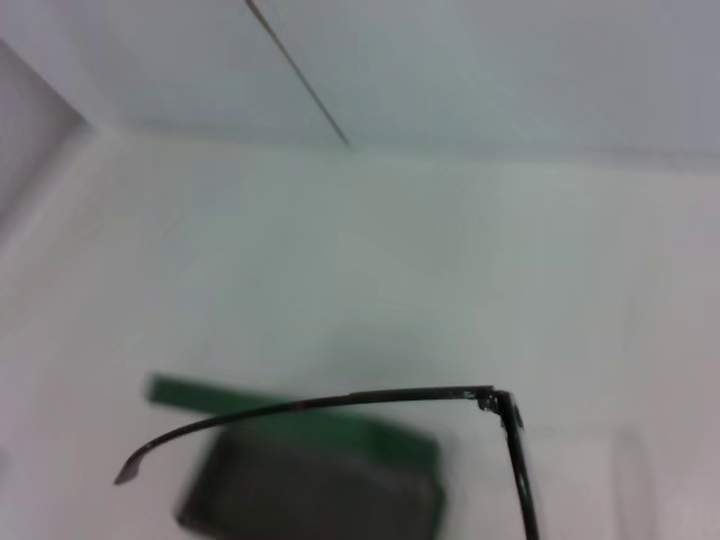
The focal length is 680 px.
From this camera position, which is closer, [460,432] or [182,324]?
[460,432]

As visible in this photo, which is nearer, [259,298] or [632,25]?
[632,25]

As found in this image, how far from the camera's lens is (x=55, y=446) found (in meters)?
0.544

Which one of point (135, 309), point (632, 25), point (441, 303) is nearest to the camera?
point (632, 25)

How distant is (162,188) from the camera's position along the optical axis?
0.703 meters

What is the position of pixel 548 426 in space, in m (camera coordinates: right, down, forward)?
(0.097, 0.083, 0.366)

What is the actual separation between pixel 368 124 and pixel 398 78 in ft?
0.256

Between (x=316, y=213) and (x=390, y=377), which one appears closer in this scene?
(x=390, y=377)

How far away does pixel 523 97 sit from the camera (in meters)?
0.429

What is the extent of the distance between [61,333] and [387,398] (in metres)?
0.364

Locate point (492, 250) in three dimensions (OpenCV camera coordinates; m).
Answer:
(0.083, -0.014, 0.453)

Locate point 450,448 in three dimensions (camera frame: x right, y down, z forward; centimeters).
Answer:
(4.6, 9.9, 38.3)

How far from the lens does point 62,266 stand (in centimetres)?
70.7

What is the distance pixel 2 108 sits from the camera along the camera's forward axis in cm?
71.0

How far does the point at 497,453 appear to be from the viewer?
369mm

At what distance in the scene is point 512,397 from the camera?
0.384 meters

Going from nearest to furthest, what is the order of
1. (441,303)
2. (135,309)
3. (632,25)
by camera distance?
1. (632,25)
2. (441,303)
3. (135,309)

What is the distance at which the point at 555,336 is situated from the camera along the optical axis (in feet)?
1.296

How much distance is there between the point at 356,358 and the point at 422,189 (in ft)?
0.479

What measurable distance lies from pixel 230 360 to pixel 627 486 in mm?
292

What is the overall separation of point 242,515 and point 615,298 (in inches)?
10.01

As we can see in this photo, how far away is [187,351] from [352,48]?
262 millimetres

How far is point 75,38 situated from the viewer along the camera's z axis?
0.619 m
